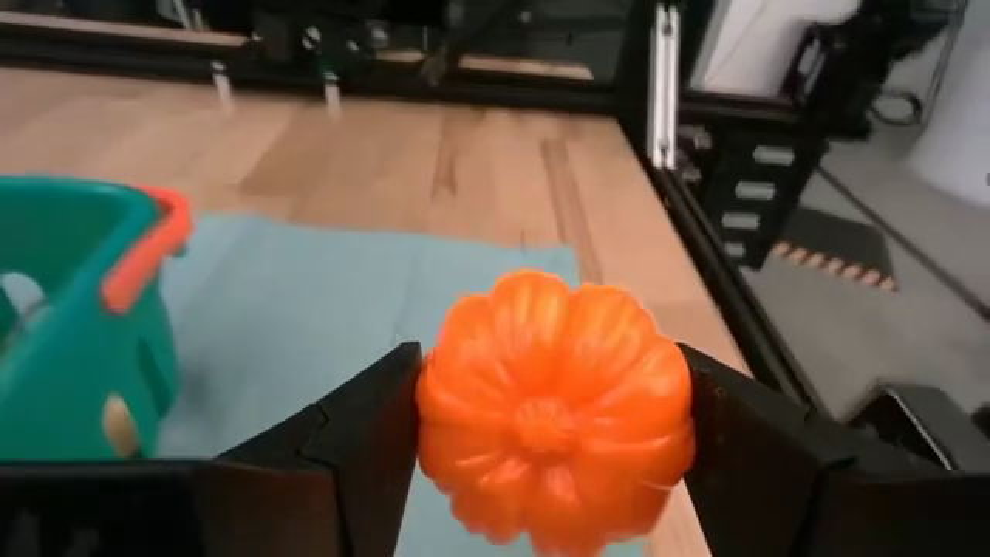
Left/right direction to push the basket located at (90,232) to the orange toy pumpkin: right.
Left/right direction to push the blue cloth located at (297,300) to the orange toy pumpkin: right.
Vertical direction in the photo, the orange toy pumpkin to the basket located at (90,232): up.
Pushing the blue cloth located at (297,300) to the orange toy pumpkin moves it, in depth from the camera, closer
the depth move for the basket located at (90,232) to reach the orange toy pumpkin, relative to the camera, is closer
